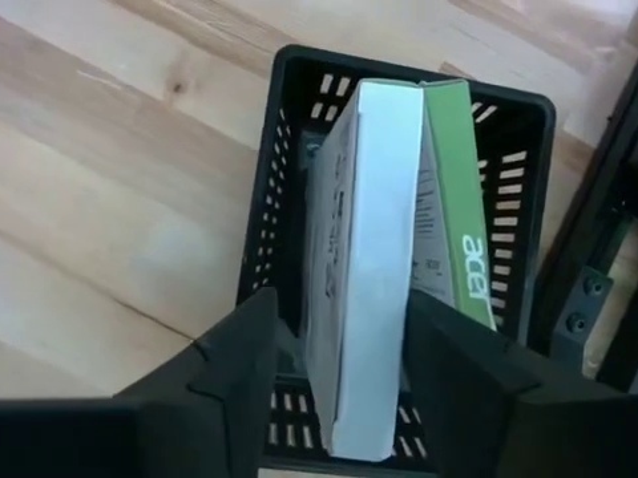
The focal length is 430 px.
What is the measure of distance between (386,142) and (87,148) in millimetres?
163

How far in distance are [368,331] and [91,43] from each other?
0.635 feet

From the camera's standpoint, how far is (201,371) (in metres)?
0.064

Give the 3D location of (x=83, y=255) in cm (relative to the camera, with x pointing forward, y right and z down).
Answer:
(20.0, -11.2, 0.8)

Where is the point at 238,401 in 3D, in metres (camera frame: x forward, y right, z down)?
(0.064, -0.012, 0.024)

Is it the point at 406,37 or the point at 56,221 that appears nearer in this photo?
the point at 56,221

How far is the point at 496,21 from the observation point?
22.8 cm

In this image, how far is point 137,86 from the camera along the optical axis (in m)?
0.203

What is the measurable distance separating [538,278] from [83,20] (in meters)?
0.257

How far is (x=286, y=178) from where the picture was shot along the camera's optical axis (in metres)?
0.200

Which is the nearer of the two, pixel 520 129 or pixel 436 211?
pixel 436 211

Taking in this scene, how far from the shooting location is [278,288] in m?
0.208

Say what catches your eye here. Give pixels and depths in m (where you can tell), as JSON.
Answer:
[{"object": "white box", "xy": [363, 252], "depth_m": 0.096}, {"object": "green box", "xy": [456, 199], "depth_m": 0.131}, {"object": "black basket", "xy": [282, 174]}]

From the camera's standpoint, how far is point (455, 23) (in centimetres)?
22.5

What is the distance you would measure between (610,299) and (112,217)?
0.842 feet

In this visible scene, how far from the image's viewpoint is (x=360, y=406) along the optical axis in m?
0.098

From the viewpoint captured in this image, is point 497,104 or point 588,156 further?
point 588,156

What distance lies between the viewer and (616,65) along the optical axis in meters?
0.238
